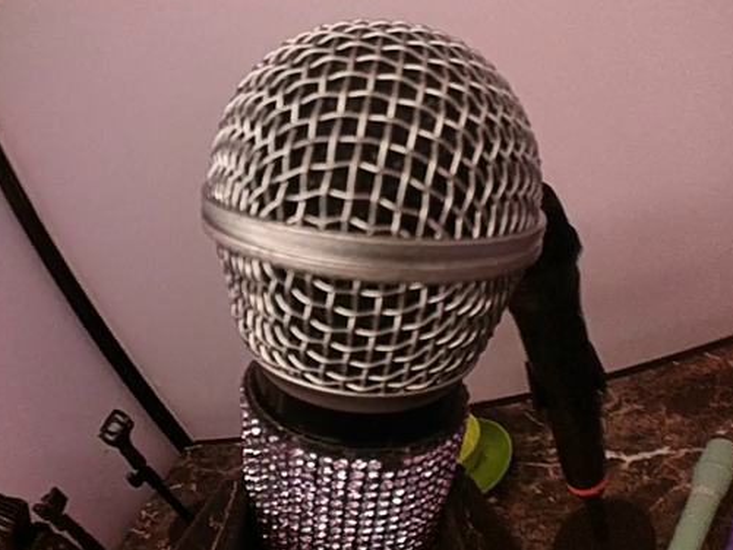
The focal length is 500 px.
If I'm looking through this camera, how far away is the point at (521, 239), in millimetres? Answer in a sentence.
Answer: In camera coordinates, the point at (521, 239) has a depth of 61mm.
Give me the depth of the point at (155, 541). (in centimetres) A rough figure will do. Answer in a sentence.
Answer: The point at (155, 541) has a depth from the camera of 72cm.
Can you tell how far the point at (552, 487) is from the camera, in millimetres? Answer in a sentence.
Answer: Measured from the camera, the point at (552, 487) is 535mm away.
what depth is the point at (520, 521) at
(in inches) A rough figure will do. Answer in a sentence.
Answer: The point at (520, 521) is at a depth of 20in.
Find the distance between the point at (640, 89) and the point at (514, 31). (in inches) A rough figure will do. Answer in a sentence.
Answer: The estimated distance from the point at (514, 31) to the point at (640, 89) is 6in.
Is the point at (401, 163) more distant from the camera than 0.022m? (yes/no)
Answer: yes
